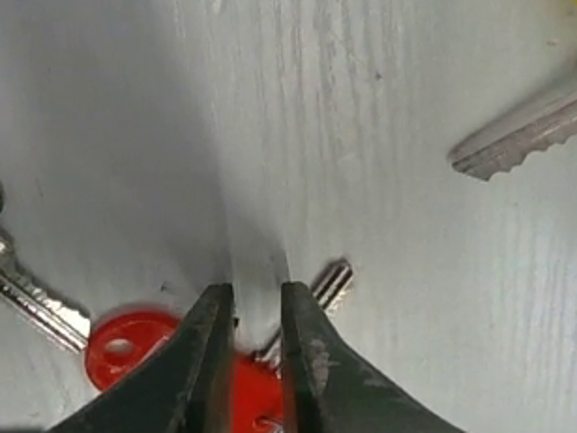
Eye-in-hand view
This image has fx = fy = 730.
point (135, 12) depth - 11.4 cm
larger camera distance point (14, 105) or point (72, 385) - Point (72, 385)
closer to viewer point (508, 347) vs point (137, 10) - Point (137, 10)
